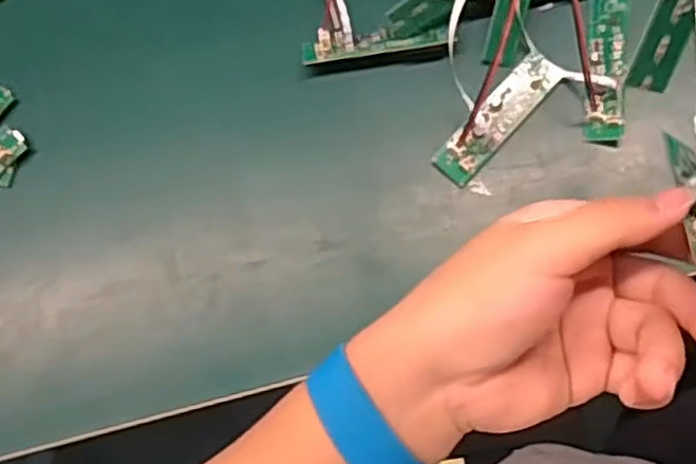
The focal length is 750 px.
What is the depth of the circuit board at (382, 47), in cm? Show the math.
Opposite edges: (303, 49), (446, 49)
True size ≈ 7.8 cm
Apparent size = 446 − 303 = 143 px
Depth = focal length × true size / apparent size = 750 × 7.8 / 143 = 40.9 cm
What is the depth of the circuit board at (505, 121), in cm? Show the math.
Opposite edges: (551, 62), (446, 177)
True size ≈ 8.4 cm
Apparent size = √((551 − 446)² + (177 − 62)²) = 156 px
Depth = focal length × true size / apparent size = 750 × 8.4 / 156 = 40.4 cm
